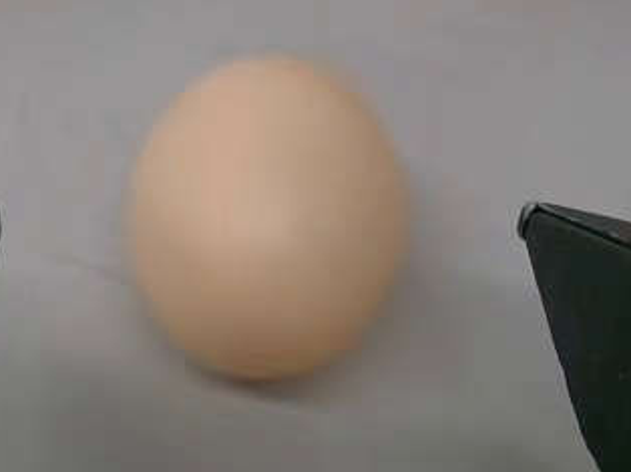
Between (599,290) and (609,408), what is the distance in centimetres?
1.3

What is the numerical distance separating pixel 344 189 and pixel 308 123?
1.0 centimetres

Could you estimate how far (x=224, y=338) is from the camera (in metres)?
0.111

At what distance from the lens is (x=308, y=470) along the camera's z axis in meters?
0.117

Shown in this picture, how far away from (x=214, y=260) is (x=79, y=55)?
72 millimetres

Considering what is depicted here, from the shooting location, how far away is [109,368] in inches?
4.68

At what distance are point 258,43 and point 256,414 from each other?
0.257 ft

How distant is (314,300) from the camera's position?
11.1 centimetres

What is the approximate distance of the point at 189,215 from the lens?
109 millimetres

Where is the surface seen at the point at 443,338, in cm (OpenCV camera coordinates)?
(1.9, 1.6, 12.7)

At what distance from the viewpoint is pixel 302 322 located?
0.365 ft

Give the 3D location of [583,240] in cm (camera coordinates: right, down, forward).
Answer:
(3.0, 0.0, 9.6)

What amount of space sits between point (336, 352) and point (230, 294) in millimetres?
19

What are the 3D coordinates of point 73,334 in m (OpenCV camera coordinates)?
(-0.038, 0.016, 0.121)

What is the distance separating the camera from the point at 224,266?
10.8 centimetres

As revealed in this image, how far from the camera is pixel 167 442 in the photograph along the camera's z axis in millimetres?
115

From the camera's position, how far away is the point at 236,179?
0.107 m
